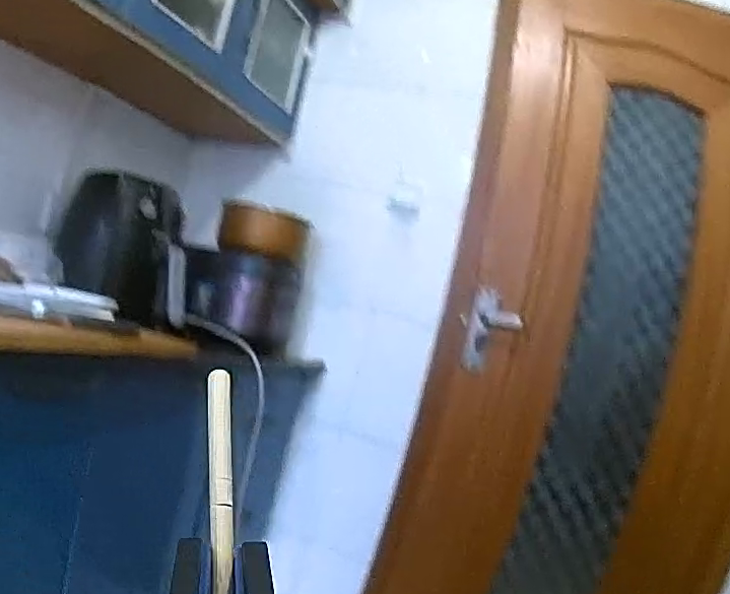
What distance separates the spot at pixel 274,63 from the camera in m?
1.48 m
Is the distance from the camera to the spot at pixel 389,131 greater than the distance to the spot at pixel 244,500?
yes
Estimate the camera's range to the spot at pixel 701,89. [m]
1.34 m
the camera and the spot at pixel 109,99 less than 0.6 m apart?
no
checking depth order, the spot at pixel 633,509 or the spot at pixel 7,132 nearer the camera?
the spot at pixel 7,132
